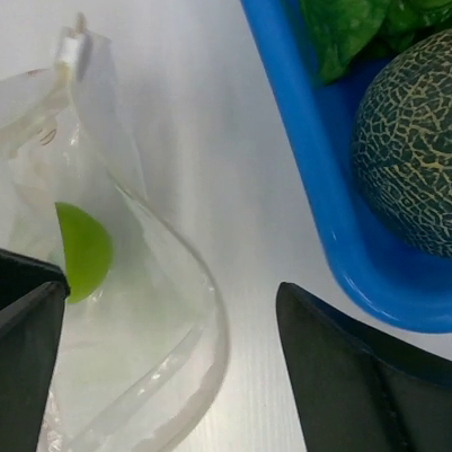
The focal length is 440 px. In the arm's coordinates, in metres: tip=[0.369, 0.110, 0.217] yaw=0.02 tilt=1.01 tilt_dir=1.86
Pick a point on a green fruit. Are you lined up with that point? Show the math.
Green fruit: pixel (87, 241)
Where the gripper would land if it went straight down: (280, 281)
Error right in the image ≈ -0.140 m
Error up in the image ≈ 0.033 m
Image right, in the arm's axes = (cos(yaw), sin(yaw)) = (cos(0.02), sin(0.02)) = (1.000, 0.020)
Image up, in the arm's axes = (-sin(yaw), cos(yaw)) = (-0.020, 1.000)
Move = error right * image right + error up * image up = -0.140 * (1.000, 0.020) + 0.033 * (-0.020, 1.000) = (-0.141, 0.030) m
Goal = tip + move = (0.369, 0.110) + (-0.141, 0.030) = (0.228, 0.140) m
Length of the move = sqrt((-0.141)^2 + 0.030^2) = 0.144 m
Lined up (within 0.02 m)? 0.144 >= 0.02, so no
